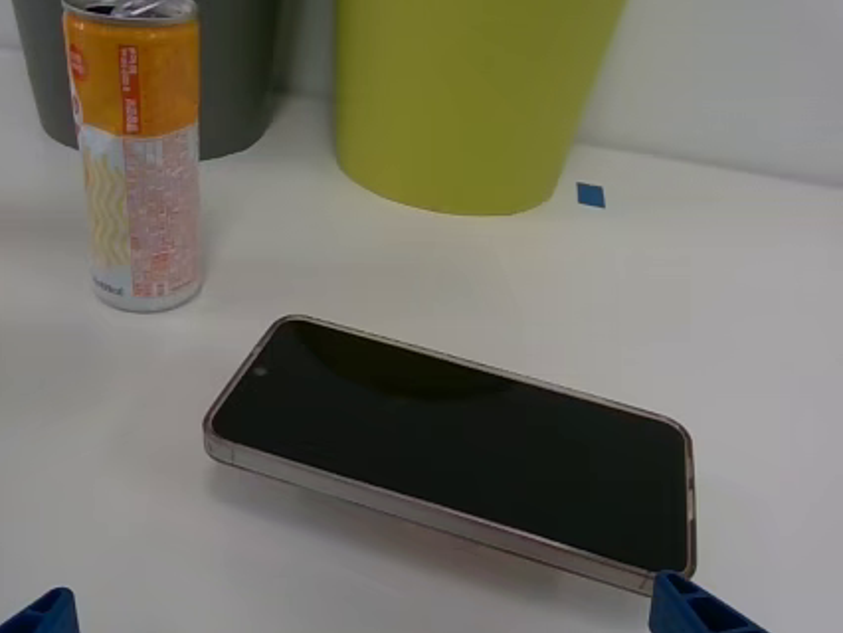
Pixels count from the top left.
- Left or right: which direction should I push the phone to close its gap with the photo's centre line?
- Left.
- Would the phone appear on the right or left if this photo were shown unmirrored?
- Right.
